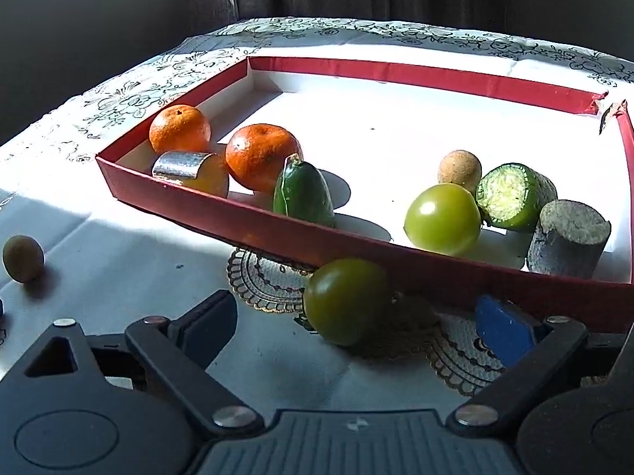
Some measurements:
Question: width of the dark green round tomato at (347, 301)?
A: 31 millimeters
B: 62 millimeters
Answer: A

Question: From where this photo was taken, how far away is the bright green tomato at (443, 219)?
A: 178 millimeters
B: 98 millimeters
Answer: A

Question: Which is closer to where the photo was taken from, the dark green pointed fruit or the grey stubby cylinder?
A: the dark green pointed fruit
B: the grey stubby cylinder
Answer: B

Question: Can you tell me whether the small tan ball or the dark green round tomato at (347, 301) is closer to the camera?
A: the dark green round tomato
B: the small tan ball
Answer: A

Question: the depth at the shallow red cardboard tray?
A: 147 millimeters
B: 35 millimeters
C: 72 millimeters
Answer: A

